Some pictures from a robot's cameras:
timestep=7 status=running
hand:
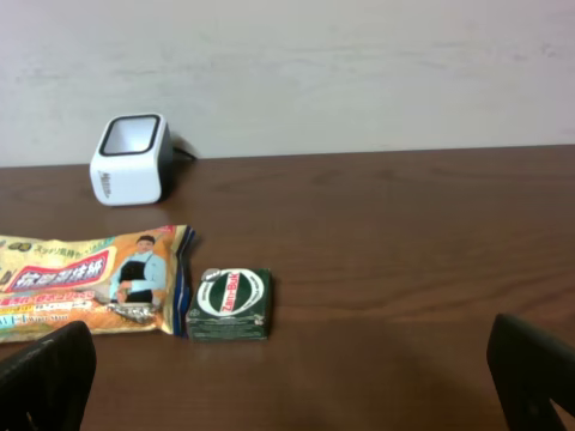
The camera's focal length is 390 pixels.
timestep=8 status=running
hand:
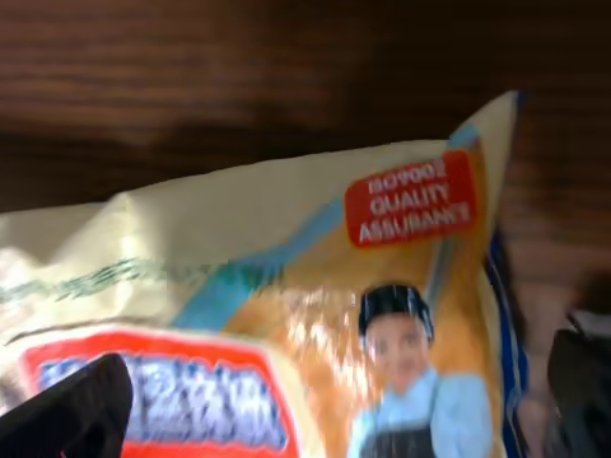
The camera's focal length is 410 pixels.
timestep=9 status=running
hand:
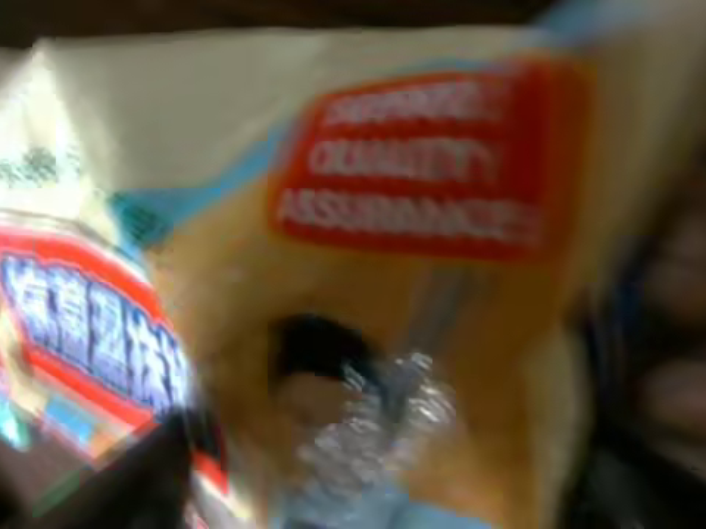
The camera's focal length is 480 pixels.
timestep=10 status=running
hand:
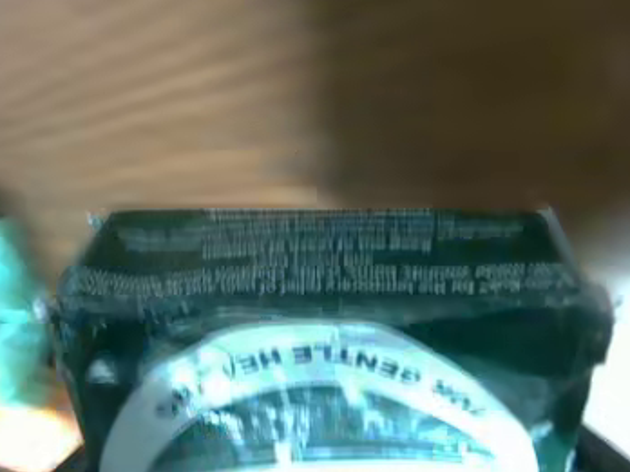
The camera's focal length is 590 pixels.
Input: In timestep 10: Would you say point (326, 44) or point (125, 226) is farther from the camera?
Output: point (326, 44)
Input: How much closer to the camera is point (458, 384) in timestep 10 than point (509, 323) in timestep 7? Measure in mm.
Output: 24
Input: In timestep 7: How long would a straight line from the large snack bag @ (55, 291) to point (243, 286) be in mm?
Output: 151
